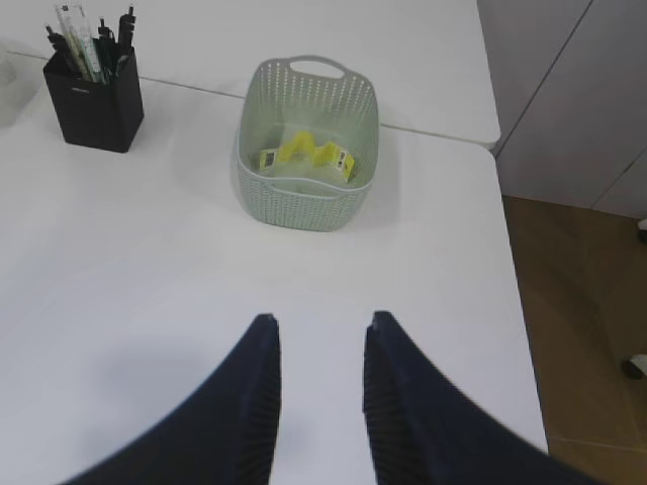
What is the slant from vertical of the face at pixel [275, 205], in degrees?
10°

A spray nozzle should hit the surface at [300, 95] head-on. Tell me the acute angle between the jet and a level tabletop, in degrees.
9°

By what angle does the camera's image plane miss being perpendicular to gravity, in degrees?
36°

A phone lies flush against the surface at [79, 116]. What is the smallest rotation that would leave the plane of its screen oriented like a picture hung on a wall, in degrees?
1°

